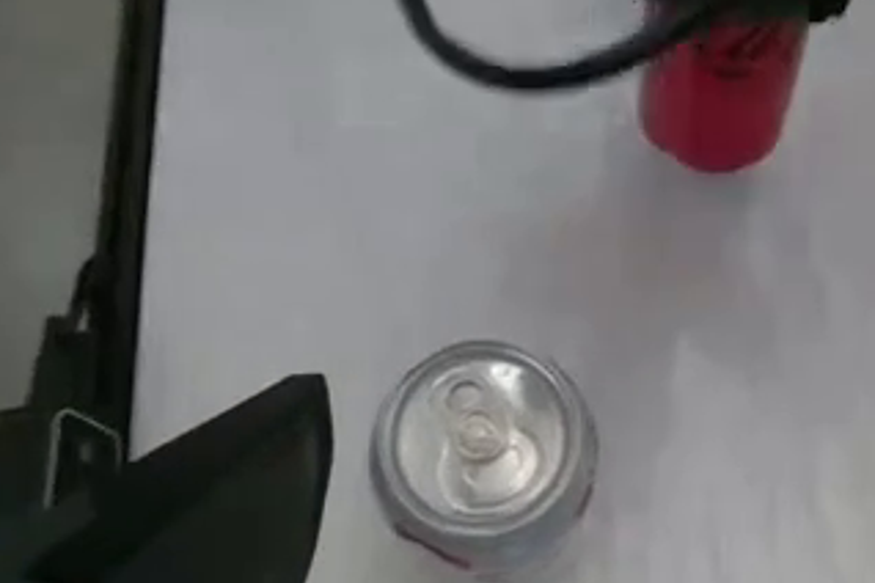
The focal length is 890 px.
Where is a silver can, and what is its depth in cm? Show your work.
Pixel: (485, 444)
Opposite edges: (435, 559), (532, 355)
Apparent size = √((532 - 435)² + (559 - 355)²) = 226 px
Physical size ≈ 6.1 cm
Distance = focal length · physical size / apparent size = 890 · 6.1 / 226 = 24.0 cm
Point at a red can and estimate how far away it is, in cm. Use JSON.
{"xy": [719, 86], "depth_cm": 33.9}
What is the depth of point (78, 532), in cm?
6.8
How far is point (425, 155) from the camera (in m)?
0.42
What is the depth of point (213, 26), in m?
0.46
